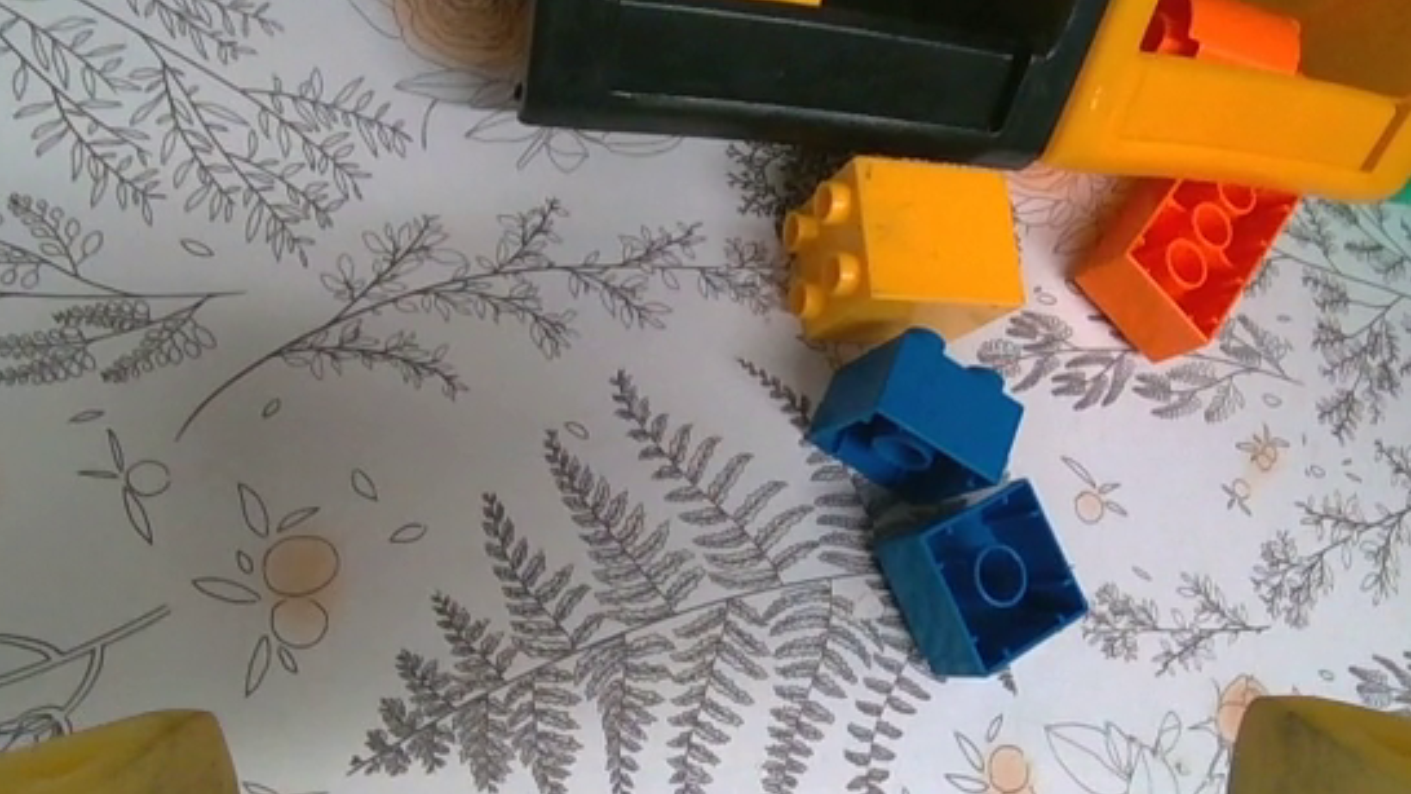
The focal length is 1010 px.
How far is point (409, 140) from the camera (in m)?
0.21
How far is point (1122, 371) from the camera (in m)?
0.26
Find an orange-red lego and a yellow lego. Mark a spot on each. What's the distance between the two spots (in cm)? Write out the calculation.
Orange-red lego: pixel (1190, 262), depth ~ 25.5 cm
Yellow lego: pixel (898, 244), depth ~ 20.9 cm
Gap in the image plane ~ 8.3 cm
Depth gap = 25.5 - 20.9 = 4.6 cm
Straight-line distance = sqrt(gap in the image plane**2 + depth gap**2) = sqrt(8.3**2 + 4.6**2) = 9.5 cm
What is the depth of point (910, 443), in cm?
20.8
